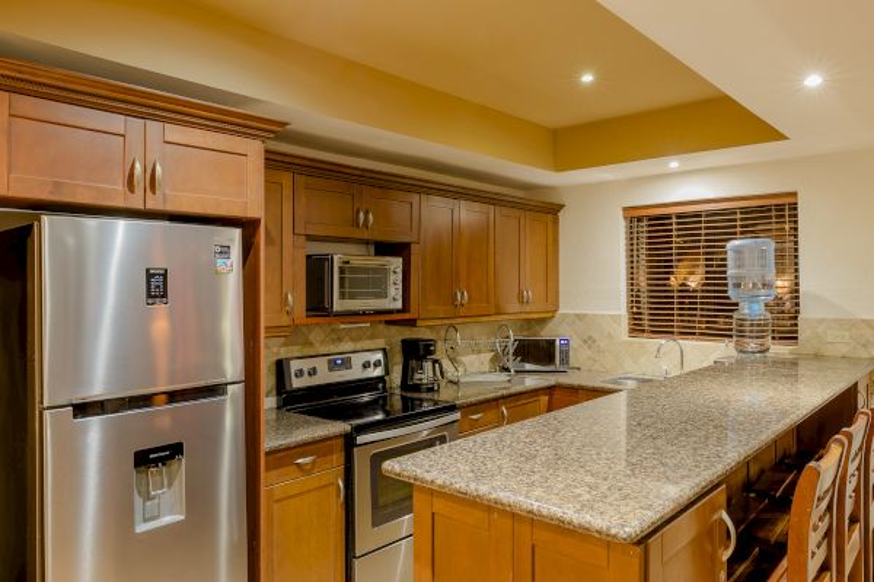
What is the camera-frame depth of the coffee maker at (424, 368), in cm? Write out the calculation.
Edges: (422, 338), (422, 392)
Real size across the line of sight ~ 33.0 cm
Size in the image = 392 - 338 = 54 px
Focal length ~ 620 px
Distance from the camera = focal length * real size / size in the image = 620 * 33.0 / 54 = 378.9 cm
